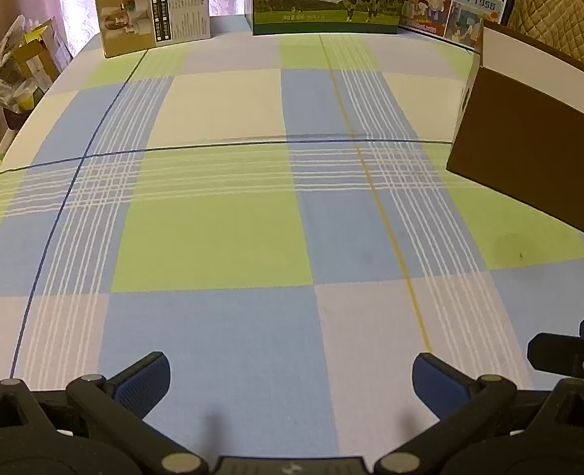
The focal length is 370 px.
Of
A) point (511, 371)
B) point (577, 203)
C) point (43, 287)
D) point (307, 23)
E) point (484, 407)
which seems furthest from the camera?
point (307, 23)

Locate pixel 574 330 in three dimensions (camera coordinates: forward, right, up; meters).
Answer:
(0.238, 0.234, -0.072)

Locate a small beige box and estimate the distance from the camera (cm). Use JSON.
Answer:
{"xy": [153, 8], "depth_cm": 48.7}

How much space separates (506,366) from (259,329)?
175 millimetres

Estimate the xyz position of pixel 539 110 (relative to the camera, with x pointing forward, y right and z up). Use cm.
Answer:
(26.3, 21.6, 11.6)

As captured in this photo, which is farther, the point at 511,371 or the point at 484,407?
the point at 511,371

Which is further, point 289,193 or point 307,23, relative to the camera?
point 307,23

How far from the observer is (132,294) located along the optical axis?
25.0 centimetres

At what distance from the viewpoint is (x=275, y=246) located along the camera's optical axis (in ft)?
0.93

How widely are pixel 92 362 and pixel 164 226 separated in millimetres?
124

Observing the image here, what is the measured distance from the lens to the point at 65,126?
394mm

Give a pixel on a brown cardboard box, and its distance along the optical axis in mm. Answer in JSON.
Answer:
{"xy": [567, 171], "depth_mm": 284}

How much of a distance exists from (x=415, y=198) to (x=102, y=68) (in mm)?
505

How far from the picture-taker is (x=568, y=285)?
0.27 meters

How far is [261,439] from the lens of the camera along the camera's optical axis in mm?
190

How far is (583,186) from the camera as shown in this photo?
0.927ft

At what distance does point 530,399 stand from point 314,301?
183 millimetres

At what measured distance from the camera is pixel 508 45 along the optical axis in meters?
0.42

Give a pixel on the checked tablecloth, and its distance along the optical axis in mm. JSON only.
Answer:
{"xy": [227, 226], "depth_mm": 296}

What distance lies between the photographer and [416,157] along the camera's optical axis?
371 millimetres
